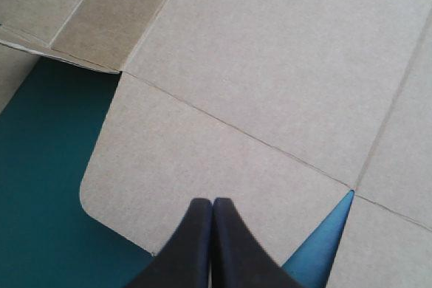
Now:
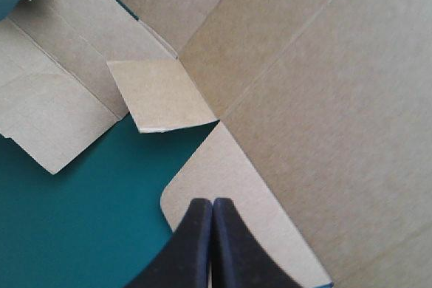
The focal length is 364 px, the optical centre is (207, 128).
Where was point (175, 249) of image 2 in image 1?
on the gripper
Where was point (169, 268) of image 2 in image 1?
on the gripper
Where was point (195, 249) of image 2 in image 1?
on the gripper
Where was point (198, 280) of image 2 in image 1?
on the gripper
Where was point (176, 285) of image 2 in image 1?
on the gripper
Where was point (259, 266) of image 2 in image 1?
on the gripper
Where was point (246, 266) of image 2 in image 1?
on the gripper
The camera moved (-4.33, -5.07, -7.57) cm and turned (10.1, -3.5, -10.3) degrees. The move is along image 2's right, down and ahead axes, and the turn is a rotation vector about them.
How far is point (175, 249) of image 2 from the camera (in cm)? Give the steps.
Match in image 1: it moves with the camera, so can't triangulate
Depth ≈ 8.6 cm
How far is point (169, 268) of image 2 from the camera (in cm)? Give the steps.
Match in image 1: it moves with the camera, so can't triangulate
Depth ≈ 7.8 cm
